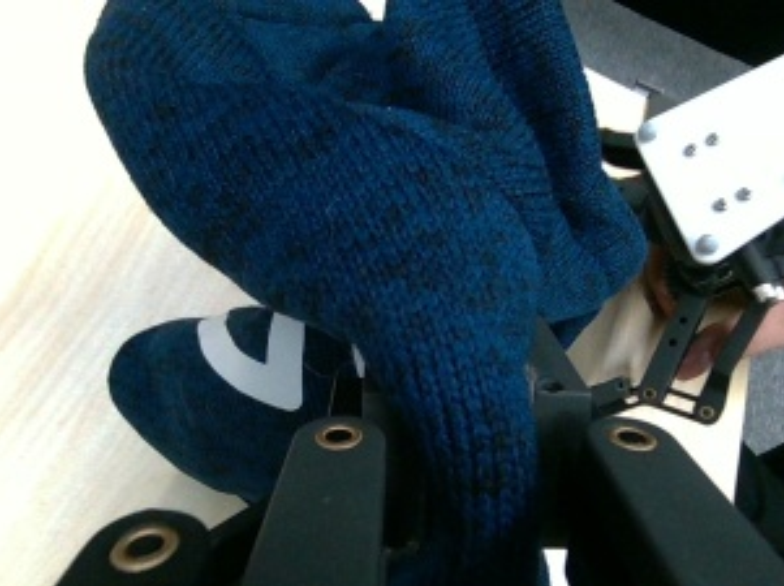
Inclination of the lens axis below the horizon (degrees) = 63
